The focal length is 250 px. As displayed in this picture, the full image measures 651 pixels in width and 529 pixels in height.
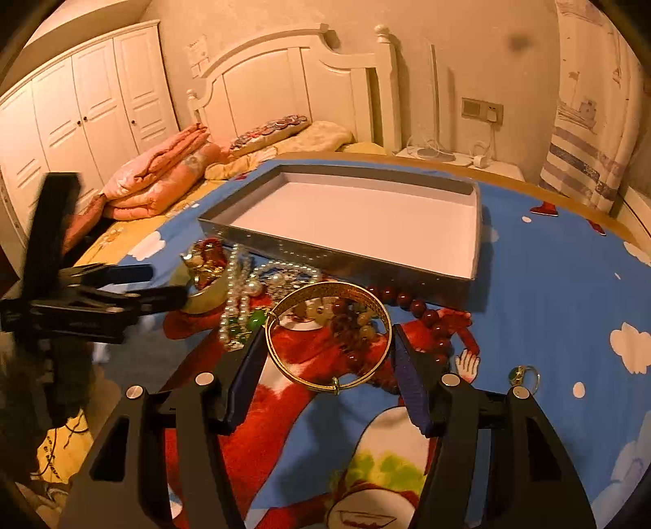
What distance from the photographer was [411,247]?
22.2cm

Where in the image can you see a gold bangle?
(309, 380)

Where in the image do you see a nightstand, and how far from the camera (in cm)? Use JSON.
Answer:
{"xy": [459, 160], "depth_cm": 77.9}

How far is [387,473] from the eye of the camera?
0.312 feet

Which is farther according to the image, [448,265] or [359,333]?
[448,265]

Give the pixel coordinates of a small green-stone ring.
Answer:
[522,374]

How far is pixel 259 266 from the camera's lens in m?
0.234

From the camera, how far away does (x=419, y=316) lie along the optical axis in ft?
0.549

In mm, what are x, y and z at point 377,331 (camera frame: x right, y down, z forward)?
(34, 42, 165)

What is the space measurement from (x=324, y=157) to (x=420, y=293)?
39.3 centimetres

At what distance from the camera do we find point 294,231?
0.271 m

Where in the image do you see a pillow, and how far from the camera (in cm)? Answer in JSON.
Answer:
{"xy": [268, 130], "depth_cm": 89.4}

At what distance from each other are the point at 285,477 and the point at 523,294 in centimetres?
21.7

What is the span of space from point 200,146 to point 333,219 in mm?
1147

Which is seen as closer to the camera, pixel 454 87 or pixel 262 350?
pixel 262 350

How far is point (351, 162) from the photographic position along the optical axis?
0.392 m

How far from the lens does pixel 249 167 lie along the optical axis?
2.986ft

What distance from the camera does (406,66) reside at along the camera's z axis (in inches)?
29.13

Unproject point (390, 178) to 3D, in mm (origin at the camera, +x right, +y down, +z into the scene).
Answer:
(81, -116, 300)

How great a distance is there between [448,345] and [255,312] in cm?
14.0

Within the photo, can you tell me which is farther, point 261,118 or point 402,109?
point 261,118
